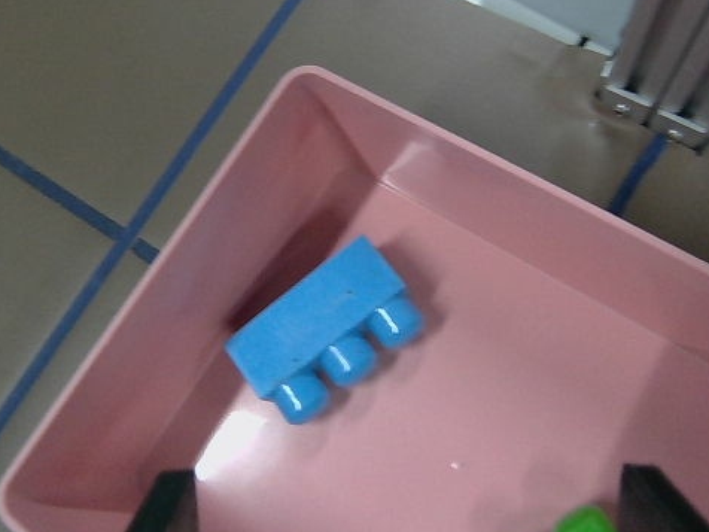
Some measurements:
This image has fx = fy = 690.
How far would my fingertips travel in a straight line to get to the longer light-blue studded plastic brick in centimeters? A rough figure will do. Answer: Roughly 20 centimeters
